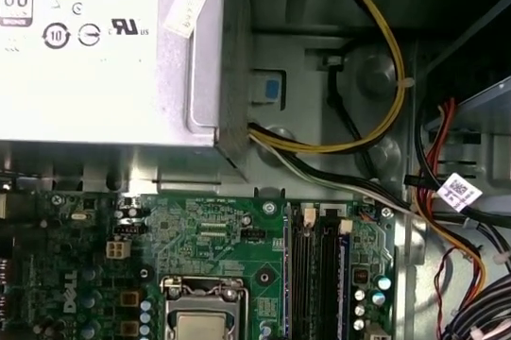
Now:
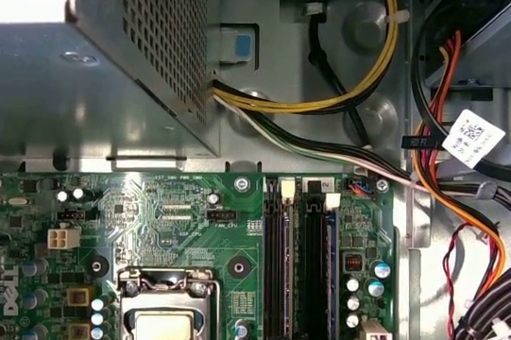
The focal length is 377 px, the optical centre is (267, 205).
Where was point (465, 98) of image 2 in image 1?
[457, 141]
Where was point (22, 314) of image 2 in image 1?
[79, 312]
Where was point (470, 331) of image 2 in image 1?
[454, 335]
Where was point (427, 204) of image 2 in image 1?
[423, 228]
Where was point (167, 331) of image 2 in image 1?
[203, 329]
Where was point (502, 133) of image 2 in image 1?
[480, 192]
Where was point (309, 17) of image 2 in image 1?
[329, 67]
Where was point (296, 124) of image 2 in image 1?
[315, 157]
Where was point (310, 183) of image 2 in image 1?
[328, 211]
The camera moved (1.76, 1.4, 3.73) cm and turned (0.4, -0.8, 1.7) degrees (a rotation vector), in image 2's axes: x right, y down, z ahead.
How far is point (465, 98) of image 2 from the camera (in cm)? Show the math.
In image 1: (457, 141)
Lens distortion: small
With the camera's turn undone = (457, 141) rotated by (-0.4, 0.8, -1.7) degrees = (461, 138)
Parallax in y = 138 - 98 = 40 px
Pixels from centre = 138 - 205 = -67 px
Depth = (focal length · move down - pixels from centre · move ahead) / parallax = (377 · 1.4 - (-67) · 3.73) / 40 = (527.8 - (-249.91)) / 40 = 777.71 / 40 = 19.4 cm
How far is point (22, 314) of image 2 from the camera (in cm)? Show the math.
In image 1: (79, 312)
Lens distortion: small
With the camera's turn undone = (79, 312) rotated by (-0.4, 0.8, -1.7) degrees = (88, 320)
Parallax in x = 88 - 22 = 66 px
Pixels from centre = 88 - 267 = -179 px
Depth = (focal length · move right - pixels from centre · move ahead) / parallax = (377 · 1.76 - (-179) · 3.73) / 66 = (663.52 - (-667.67)) / 66 = 1331.19 / 66 = 20.2 cm
